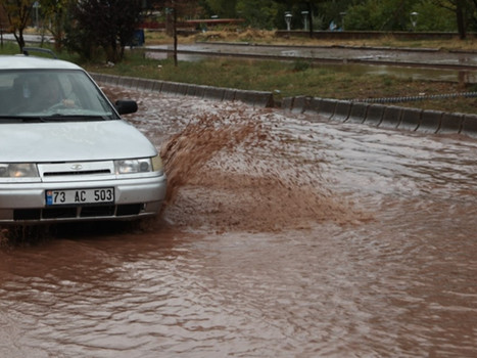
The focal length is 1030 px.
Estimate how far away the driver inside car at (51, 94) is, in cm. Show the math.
Endpoints: (27, 89), (73, 89)
Real size ≈ 39.0 cm
Apparent size = 73 − 27 = 46 px
Distance = focal length × real size / apparent size = 1030 × 39.0 / 46 = 873.3 cm
